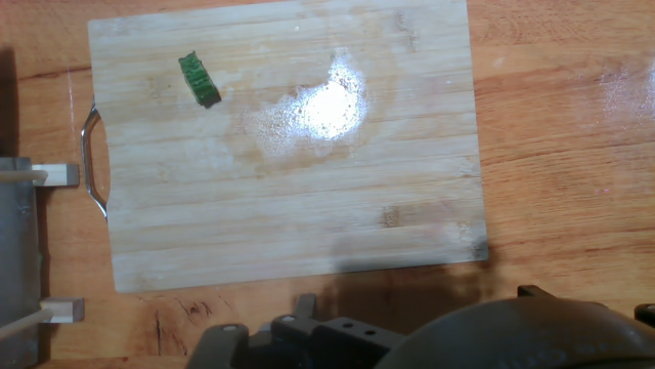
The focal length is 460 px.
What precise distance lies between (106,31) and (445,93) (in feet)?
0.99

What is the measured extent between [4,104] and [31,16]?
84 mm

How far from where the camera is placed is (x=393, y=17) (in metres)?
0.41

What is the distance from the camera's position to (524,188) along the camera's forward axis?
426 millimetres

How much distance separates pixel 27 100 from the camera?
426mm

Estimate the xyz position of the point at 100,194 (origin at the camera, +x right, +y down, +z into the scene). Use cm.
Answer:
(-21.5, 0.7, 42.8)

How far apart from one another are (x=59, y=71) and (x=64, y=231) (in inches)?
5.77

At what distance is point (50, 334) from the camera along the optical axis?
16.97 inches

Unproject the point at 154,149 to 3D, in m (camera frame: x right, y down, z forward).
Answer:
(-0.159, -0.033, 0.410)

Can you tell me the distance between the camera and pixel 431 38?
1.336 ft

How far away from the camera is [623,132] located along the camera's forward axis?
1.394 ft

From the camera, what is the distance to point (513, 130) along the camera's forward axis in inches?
16.73

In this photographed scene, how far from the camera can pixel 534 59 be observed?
1.388 feet

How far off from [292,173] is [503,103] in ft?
0.67

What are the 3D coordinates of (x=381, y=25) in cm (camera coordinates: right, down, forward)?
(4.1, -14.1, 40.7)

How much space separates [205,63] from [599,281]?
408mm

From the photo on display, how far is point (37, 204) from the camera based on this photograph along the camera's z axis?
42.9 centimetres

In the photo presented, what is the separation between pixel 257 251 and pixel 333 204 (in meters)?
0.08
